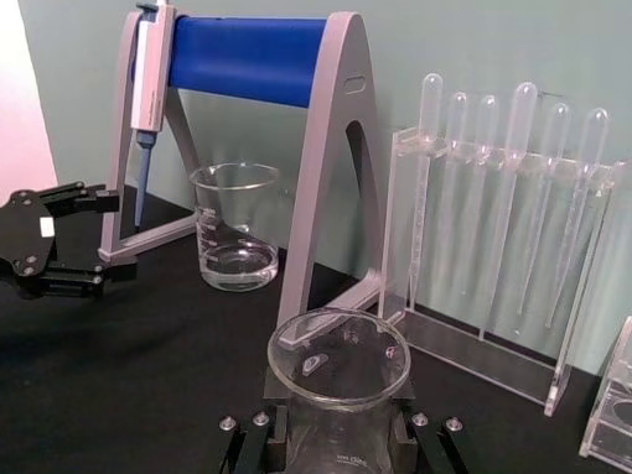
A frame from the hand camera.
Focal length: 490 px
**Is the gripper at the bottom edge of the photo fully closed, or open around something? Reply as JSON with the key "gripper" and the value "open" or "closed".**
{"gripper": "open"}

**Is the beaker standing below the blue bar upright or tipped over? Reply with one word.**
Upright

**Please determine how far apart the pipette @ (x=146, y=68) and the spot at pixel (x=446, y=336) are. (Unit: inches) Number only.**
14.7

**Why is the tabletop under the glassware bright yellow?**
The tabletop is actually black, not yellow.

**I'm checking: the spot at pixel (x=628, y=417) further than 8 in from the camera? Return a boolean.**
true

